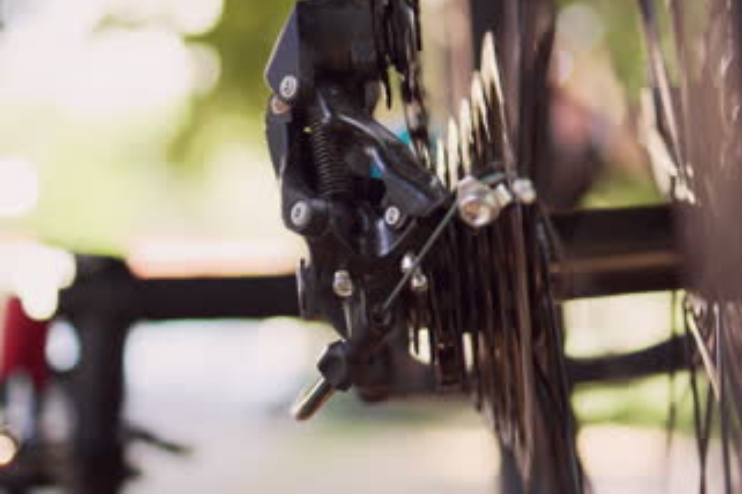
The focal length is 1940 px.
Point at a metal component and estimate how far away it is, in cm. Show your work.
Location: (329, 165)
Endpoints: (317, 123), (336, 197)
Apparent size = √((336 - 317)² + (197 - 123)²) = 76 px
Actual size ≈ 1.9 cm
Depth = focal length × actual size / apparent size = 1940 × 1.9 / 76 = 48.5 cm
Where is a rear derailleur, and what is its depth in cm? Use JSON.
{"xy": [359, 188], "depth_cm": 49.1}
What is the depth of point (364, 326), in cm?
47.4
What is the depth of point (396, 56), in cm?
50.5
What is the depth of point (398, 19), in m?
0.504
